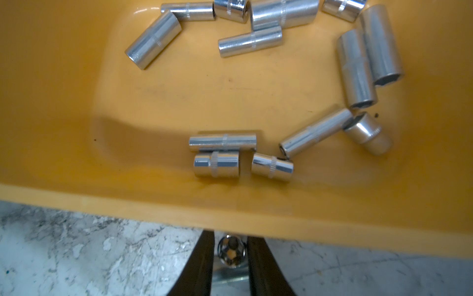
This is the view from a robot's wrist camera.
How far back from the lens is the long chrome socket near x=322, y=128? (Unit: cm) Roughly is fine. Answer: 11
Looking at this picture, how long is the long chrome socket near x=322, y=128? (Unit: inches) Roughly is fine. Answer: 2
